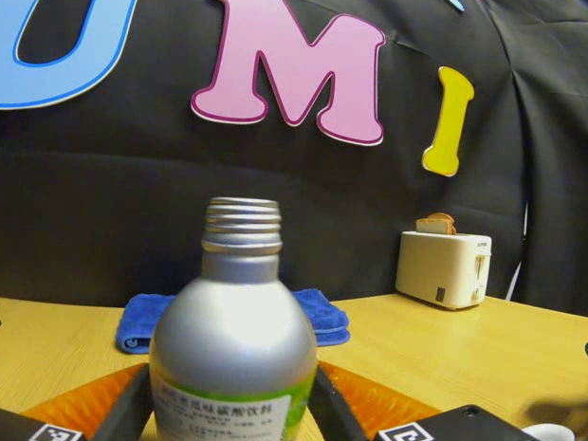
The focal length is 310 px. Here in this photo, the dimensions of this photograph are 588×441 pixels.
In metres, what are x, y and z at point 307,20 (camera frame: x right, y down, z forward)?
(0.048, -0.395, 0.425)

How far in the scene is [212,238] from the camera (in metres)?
0.102

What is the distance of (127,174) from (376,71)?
19.19 inches

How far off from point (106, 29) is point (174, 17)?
0.103 metres

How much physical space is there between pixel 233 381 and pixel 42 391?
0.252 meters

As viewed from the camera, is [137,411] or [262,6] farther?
[262,6]

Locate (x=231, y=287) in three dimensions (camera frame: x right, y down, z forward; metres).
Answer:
(-0.021, 0.027, 0.101)

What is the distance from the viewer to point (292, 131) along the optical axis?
1.521ft

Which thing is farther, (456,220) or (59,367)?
(456,220)

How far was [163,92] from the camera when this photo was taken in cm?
35.8

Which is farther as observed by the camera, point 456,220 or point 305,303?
point 456,220

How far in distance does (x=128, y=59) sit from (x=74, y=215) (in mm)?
269

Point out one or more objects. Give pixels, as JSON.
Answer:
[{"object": "teacup", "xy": [548, 434]}, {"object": "silver water bottle", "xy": [232, 356]}]

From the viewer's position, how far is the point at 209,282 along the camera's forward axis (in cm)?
10.3

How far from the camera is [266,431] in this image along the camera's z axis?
0.291 feet

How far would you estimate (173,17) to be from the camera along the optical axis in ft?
1.082

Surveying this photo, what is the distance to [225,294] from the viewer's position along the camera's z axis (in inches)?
3.90

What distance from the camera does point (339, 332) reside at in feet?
1.327
